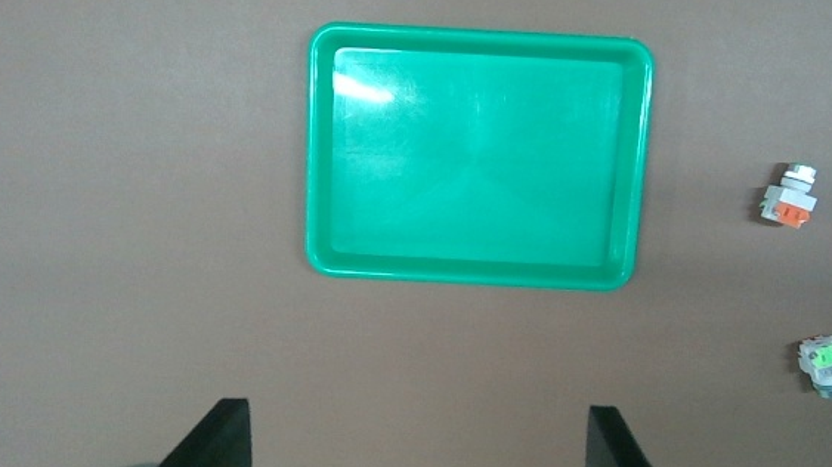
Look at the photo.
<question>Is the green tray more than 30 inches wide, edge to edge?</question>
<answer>No</answer>
